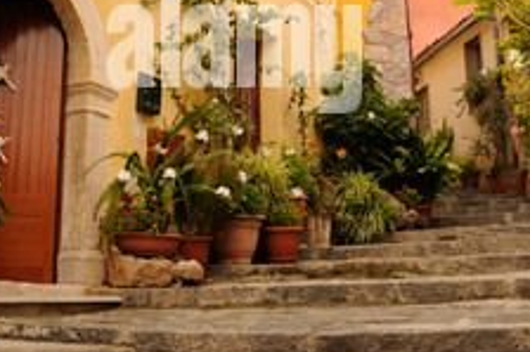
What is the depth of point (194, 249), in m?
5.953
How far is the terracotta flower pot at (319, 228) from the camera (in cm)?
706.2
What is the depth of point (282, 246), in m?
6.445
